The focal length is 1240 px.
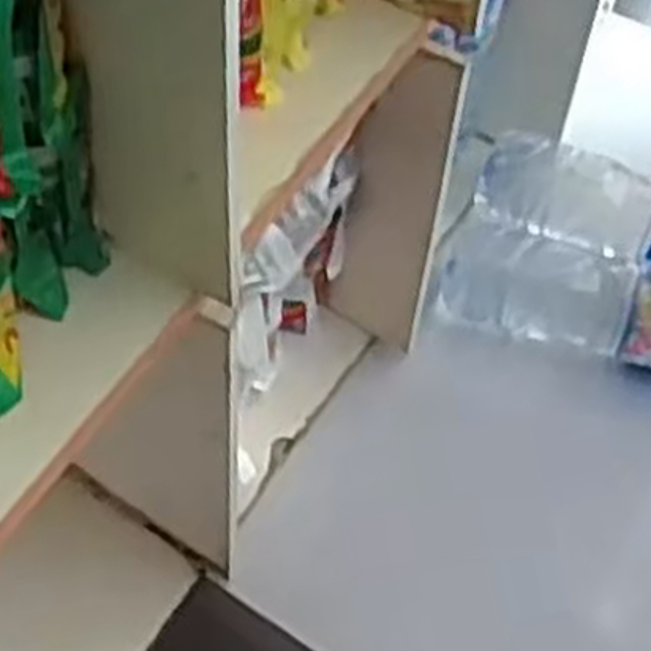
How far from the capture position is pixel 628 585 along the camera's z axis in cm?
74.8

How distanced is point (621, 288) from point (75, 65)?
1.561ft

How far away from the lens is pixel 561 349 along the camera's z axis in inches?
33.16

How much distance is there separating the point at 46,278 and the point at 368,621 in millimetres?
337

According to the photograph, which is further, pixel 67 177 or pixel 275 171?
pixel 275 171

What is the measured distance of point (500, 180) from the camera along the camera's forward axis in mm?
872

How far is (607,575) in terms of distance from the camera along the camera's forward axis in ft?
2.45

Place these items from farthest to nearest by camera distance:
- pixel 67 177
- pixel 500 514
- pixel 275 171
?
pixel 500 514
pixel 275 171
pixel 67 177

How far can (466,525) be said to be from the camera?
0.76 meters

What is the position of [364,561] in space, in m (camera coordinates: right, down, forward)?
(0.022, 0.141, 0.759)

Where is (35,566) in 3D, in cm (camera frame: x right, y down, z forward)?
(-17.0, 14.1, 72.1)

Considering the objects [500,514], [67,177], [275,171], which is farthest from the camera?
[500,514]

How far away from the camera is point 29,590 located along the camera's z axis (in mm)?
718

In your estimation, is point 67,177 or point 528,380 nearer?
point 67,177

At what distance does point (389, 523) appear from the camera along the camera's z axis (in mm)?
764

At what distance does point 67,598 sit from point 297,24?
0.36 meters

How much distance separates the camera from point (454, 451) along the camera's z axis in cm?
77.6

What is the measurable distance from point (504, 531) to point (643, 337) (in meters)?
0.15

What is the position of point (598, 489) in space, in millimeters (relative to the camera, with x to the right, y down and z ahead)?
(162, 98, 774)

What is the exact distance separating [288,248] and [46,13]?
191mm

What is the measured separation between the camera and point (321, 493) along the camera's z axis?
0.77 m

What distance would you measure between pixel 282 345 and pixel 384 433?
0.09m

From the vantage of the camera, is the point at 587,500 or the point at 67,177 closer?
the point at 67,177
